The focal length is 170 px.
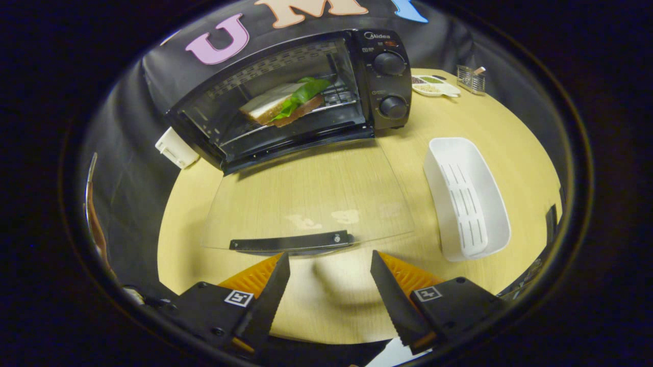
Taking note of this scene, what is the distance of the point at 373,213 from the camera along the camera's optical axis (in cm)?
18.4

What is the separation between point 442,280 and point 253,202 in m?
0.250

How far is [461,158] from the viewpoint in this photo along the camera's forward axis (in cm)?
16.9

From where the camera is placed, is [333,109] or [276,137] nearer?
[333,109]

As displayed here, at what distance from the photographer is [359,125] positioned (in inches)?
8.63

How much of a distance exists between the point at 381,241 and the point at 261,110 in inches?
9.12

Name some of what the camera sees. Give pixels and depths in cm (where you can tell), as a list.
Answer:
- white tray [467, 199]: 15.5 cm
- sandwich [288, 104]: 18.6 cm
- door handle [291, 241]: 14.7 cm
- little wire basket [470, 79]
- white box [175, 148]
- small dish [436, 86]: 29.8 cm

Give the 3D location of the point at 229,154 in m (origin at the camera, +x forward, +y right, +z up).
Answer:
(0.242, -0.172, 0.070)

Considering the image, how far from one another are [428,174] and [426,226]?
0.233 ft

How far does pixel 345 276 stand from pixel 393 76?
0.852 ft

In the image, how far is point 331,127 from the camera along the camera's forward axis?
22.4cm

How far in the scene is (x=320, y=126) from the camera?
0.230 metres

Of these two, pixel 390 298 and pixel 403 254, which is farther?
pixel 403 254

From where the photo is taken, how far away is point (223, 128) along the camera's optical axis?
230mm

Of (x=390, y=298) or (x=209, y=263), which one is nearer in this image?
(x=390, y=298)

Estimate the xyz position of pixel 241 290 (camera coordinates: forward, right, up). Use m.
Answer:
(0.072, -0.054, -0.069)

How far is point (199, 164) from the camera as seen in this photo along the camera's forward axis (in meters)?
0.350

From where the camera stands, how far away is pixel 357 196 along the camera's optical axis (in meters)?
0.200
